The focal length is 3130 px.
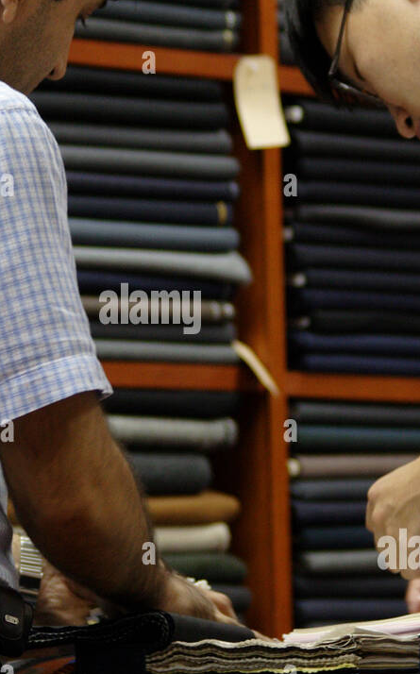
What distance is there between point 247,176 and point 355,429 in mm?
469

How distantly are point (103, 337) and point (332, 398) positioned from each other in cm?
56

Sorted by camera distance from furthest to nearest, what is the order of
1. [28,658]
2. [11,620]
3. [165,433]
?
1. [165,433]
2. [28,658]
3. [11,620]

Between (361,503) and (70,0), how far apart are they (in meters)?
2.64

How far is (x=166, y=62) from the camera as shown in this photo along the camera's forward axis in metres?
5.08

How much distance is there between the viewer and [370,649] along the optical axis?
2414mm

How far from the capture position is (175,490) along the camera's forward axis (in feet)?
16.3

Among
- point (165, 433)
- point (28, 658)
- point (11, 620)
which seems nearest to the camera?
point (11, 620)

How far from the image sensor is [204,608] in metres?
2.75

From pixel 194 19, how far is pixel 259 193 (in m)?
0.31

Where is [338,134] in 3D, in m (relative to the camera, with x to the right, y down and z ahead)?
(0.22, -0.35, 5.35)

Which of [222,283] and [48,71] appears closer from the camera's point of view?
[48,71]

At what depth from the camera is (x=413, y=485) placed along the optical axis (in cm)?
252

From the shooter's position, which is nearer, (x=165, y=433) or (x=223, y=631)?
(x=223, y=631)

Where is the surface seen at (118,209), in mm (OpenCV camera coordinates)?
(-147, -206, 5034)

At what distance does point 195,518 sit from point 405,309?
0.64m

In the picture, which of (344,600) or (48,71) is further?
(344,600)

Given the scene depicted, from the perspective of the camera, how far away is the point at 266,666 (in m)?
2.38

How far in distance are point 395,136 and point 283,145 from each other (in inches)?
11.0

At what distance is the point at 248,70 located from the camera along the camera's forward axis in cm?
516

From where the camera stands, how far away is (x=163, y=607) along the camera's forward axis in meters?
2.60

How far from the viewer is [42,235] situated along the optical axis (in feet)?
7.24

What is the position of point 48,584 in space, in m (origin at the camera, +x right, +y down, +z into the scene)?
(-0.15, 0.24, 2.97)
